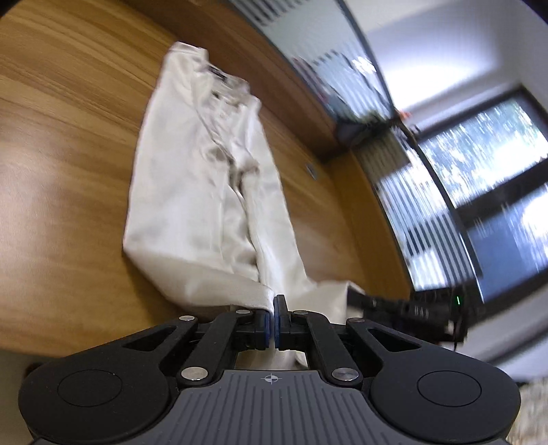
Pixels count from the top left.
Seen from the camera, the spot at pixel (x=103, y=259) lies at a depth of 14.6 cm.
The picture puts the white shirt at (x=206, y=192) at a depth of 25.2 cm.
The picture puts the spot at pixel (x=329, y=135) at a depth of 81.4 cm.
The picture puts the spot at pixel (x=450, y=360) at a depth of 5.6 cm.
Looking at the spot at pixel (x=403, y=307) and the spot at pixel (x=396, y=274), what sits nearer the lens is the spot at pixel (x=403, y=307).
In camera coordinates, the spot at pixel (x=288, y=329) has a depth of 9.6 cm.
